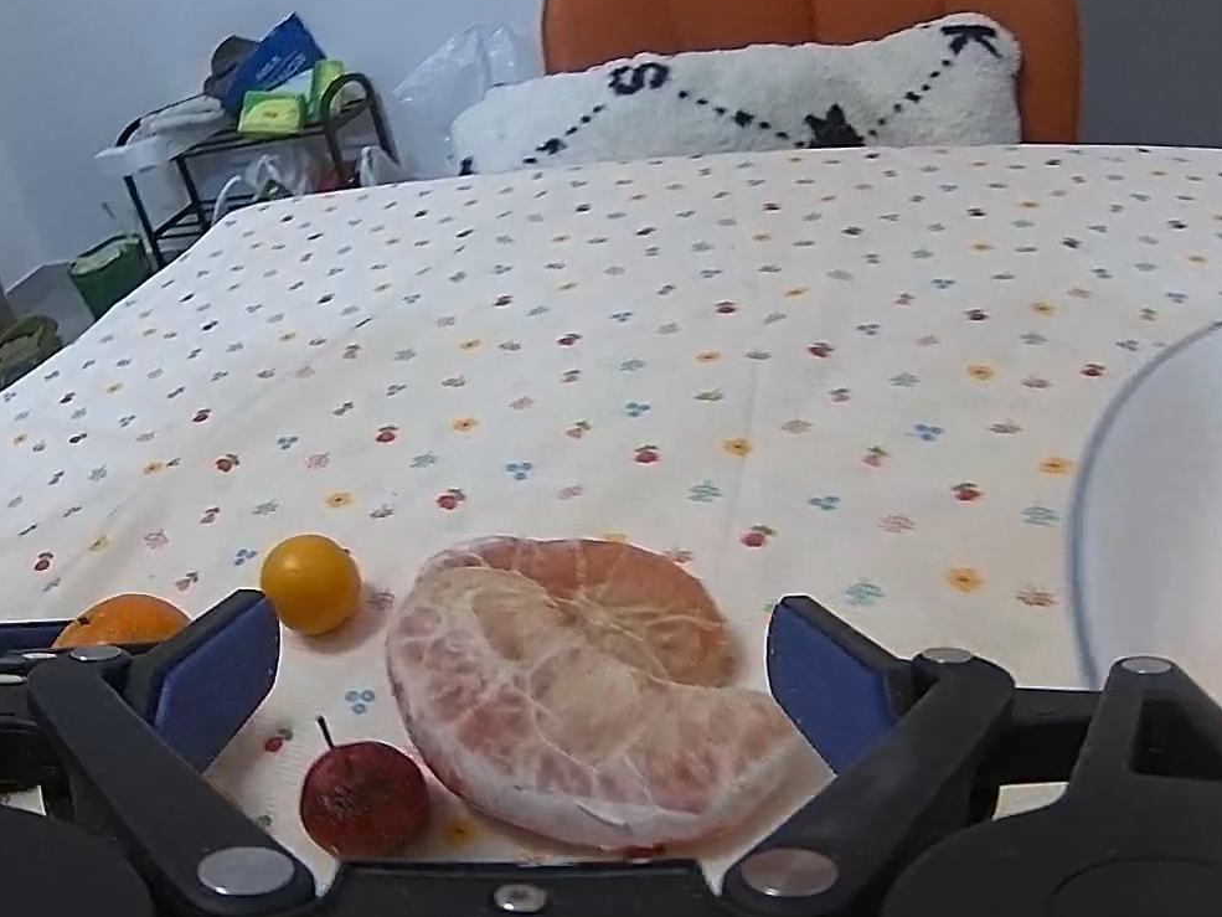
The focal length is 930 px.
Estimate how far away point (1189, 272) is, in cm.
27.0
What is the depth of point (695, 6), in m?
0.778
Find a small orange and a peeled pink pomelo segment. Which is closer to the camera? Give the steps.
Small orange: at (310, 581), depth ≈ 21.9 cm
Peeled pink pomelo segment: at (558, 676), depth ≈ 17.6 cm
Comparison: 17.6 < 21.9
Closer: peeled pink pomelo segment
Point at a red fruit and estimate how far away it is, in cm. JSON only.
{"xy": [366, 804], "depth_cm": 16.2}
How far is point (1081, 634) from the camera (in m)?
0.129
